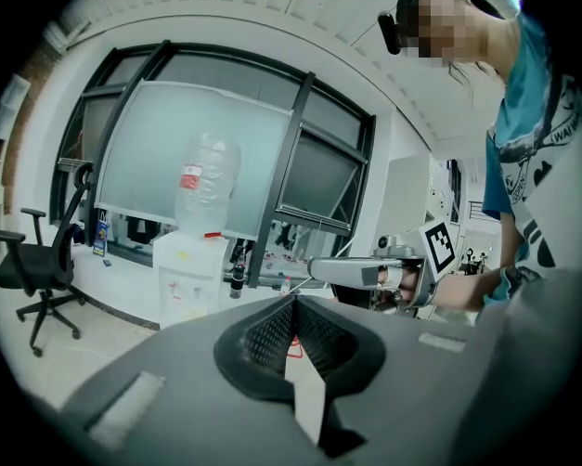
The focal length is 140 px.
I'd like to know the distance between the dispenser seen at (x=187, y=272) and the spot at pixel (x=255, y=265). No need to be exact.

66 cm.

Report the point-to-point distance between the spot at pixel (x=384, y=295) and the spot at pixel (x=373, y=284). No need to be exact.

6 cm.

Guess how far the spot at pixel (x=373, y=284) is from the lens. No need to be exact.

13 cm.

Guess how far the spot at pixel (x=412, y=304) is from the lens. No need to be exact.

12 cm.

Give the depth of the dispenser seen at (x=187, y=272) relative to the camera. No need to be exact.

49 cm.

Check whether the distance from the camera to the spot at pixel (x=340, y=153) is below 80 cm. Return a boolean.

False

